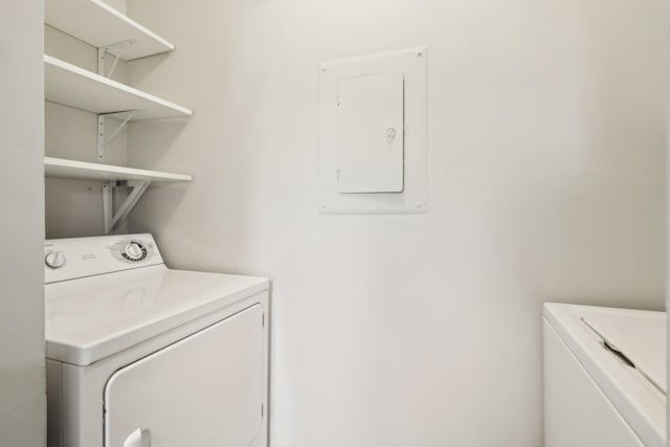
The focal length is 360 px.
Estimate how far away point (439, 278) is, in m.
1.124
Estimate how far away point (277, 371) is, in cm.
127.7
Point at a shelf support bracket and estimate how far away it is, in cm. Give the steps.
Pixel: (123, 206)
Edges: (104, 222), (138, 180)
Size in pixels = sqrt((138 - 104)^2 + (222 - 180)^2) = 54 px
Real size ≈ 21.4 cm
Distance = focal length * real size / size in pixels = 360 * 21.4 / 54 = 142.7 cm
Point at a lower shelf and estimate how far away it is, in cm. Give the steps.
Pixel: (105, 172)
Edges: (44, 166), (192, 179)
Size in pixels = sqrt((192 - 44)^2 + (179 - 166)^2) = 149 px
Real size ≈ 45.0 cm
Distance = focal length * real size / size in pixels = 360 * 45.0 / 149 = 108.7 cm
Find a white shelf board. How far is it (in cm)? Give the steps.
Pixel: (102, 93)
Edges: (44, 76), (190, 115)
Size in pixels = sqrt((190 - 44)^2 + (115 - 76)^2) = 151 px
Real size ≈ 48.4 cm
Distance = focal length * real size / size in pixels = 360 * 48.4 / 151 = 115.4 cm
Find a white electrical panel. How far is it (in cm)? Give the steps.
Pixel: (374, 134)
Edges: (367, 211), (380, 54)
Size in pixels = sqrt((380 - 367)^2 + (211 - 54)^2) = 158 px
Real size ≈ 50.6 cm
Distance = focal length * real size / size in pixels = 360 * 50.6 / 158 = 115.3 cm
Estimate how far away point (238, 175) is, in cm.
133.4
